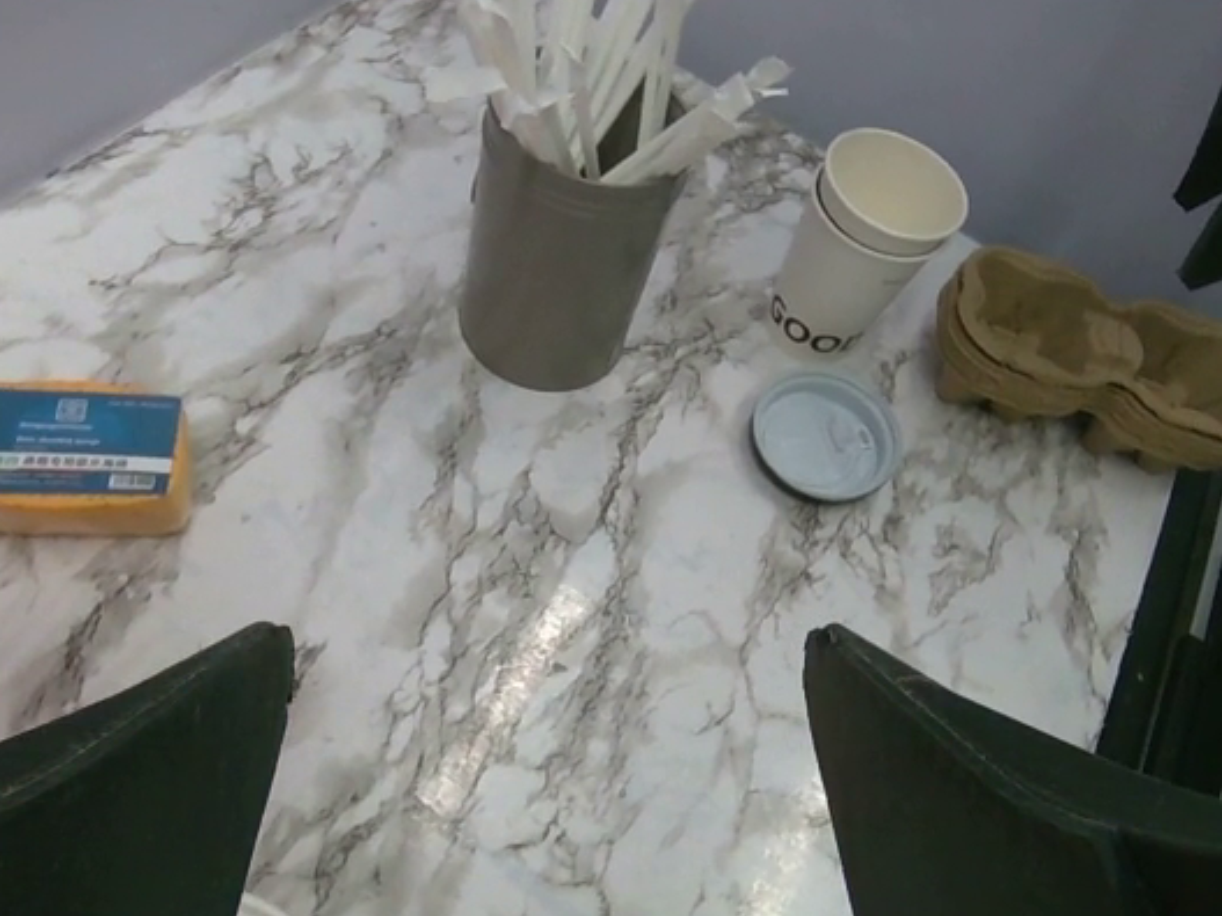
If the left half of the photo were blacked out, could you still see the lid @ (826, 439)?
Yes

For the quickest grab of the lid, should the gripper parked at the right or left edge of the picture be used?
Right

